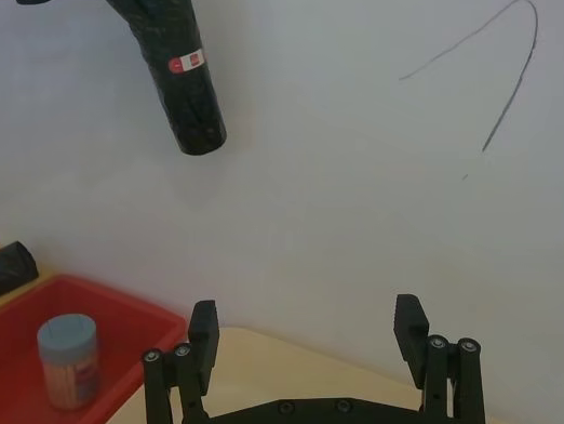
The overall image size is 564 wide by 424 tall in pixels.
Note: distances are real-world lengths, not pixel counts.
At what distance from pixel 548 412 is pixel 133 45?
0.498 meters

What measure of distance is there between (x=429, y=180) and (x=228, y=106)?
0.606 feet

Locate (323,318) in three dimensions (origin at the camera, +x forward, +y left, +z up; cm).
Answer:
(41.4, -4.1, -10.4)

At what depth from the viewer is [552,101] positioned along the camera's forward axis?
29.5 centimetres

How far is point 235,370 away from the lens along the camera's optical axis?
42.9cm

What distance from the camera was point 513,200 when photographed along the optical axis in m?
0.321

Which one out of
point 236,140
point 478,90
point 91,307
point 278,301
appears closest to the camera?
point 478,90

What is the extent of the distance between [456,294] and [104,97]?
15.17 inches

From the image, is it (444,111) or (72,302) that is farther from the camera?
(72,302)

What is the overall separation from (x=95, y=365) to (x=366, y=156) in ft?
1.032

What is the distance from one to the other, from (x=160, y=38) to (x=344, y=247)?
0.224 m

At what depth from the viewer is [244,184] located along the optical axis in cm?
40.1

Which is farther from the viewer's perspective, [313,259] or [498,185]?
[313,259]

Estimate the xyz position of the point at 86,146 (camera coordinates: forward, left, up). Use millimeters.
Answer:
(464, 212, 71)

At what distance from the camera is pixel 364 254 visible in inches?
14.84

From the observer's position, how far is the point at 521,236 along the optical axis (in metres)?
0.326

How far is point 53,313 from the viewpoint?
19.40 inches

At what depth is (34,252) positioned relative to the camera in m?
0.555

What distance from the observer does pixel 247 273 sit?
433 millimetres

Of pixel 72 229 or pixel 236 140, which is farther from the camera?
pixel 72 229

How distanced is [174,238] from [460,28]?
33.0 cm

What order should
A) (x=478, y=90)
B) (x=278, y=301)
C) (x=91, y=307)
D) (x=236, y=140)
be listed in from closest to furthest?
(x=478, y=90), (x=236, y=140), (x=278, y=301), (x=91, y=307)

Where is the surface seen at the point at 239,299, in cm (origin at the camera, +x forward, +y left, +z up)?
(44.8, 4.5, -9.2)
